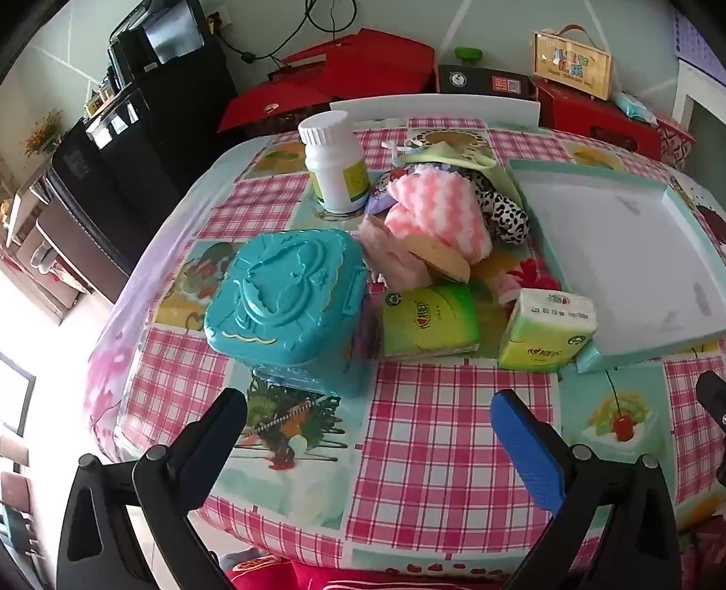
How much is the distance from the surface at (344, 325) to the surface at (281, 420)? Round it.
4 inches
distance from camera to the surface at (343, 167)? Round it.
10 inches
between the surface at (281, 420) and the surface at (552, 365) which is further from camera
The surface at (281, 420)
